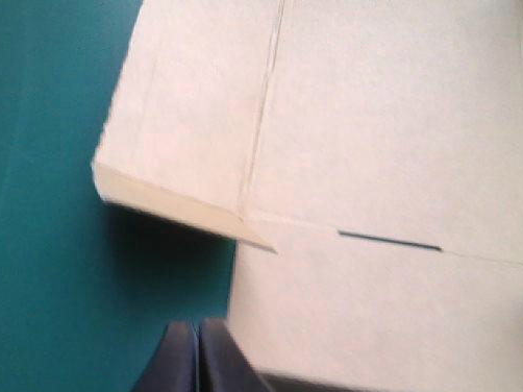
Fingertips to the box at (359,155), what's the distance?
About 252 millimeters.
